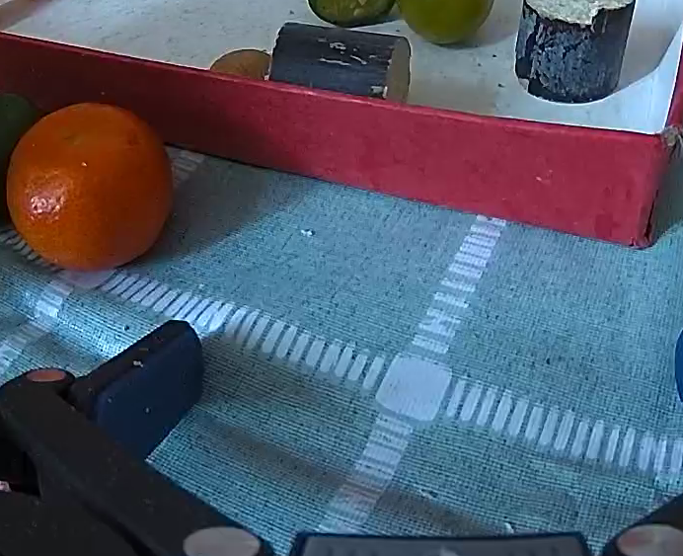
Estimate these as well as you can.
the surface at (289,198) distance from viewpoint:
19.8cm
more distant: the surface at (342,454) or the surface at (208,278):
the surface at (208,278)
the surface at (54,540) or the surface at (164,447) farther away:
the surface at (164,447)
